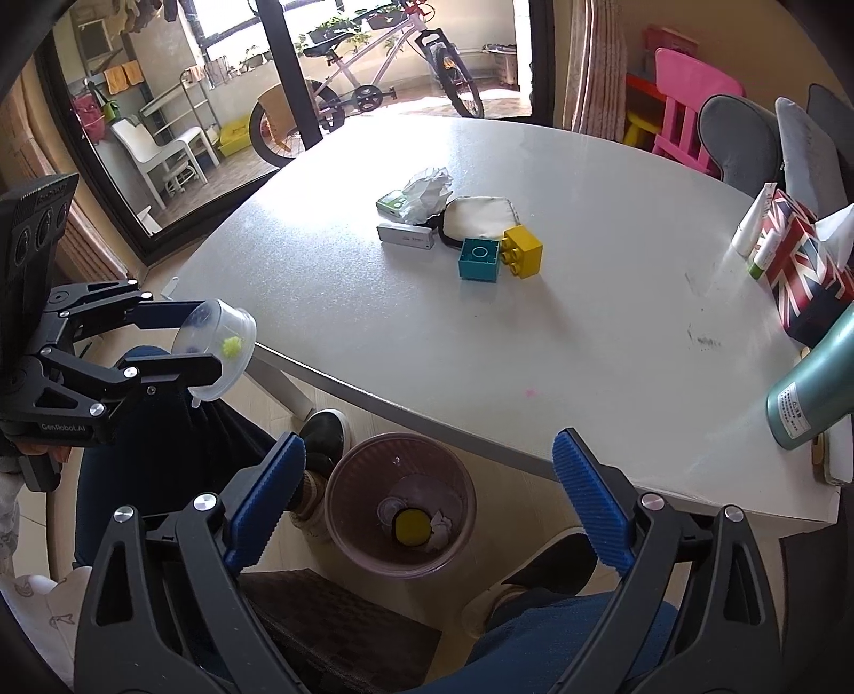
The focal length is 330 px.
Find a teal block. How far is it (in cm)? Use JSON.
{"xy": [479, 259], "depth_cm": 26.2}
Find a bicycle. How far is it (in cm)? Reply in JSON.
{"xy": [277, 141], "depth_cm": 132.2}
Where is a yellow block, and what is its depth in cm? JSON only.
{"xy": [520, 246], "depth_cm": 24.8}
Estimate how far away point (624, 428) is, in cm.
18.9
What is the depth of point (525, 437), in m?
0.199
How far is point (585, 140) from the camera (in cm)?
42.1
